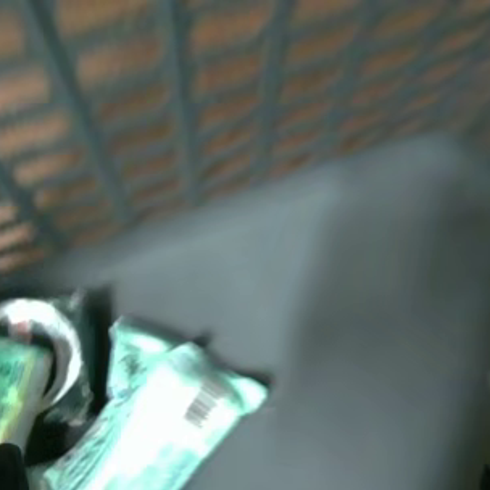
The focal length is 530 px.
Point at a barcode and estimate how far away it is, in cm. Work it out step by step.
Pixel: (202, 405)
Opposite edges: (192, 423), (215, 384)
Span in the image = √((215 − 192)² + (423 − 384)²) = 45 px
True span ≈ 2.2 cm
Distance = focal length × true span ÷ span in the image = 530 × 2.2 ÷ 45 = 25.9 cm
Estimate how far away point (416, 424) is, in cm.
28.2
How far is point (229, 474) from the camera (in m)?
0.270
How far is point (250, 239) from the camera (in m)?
0.293
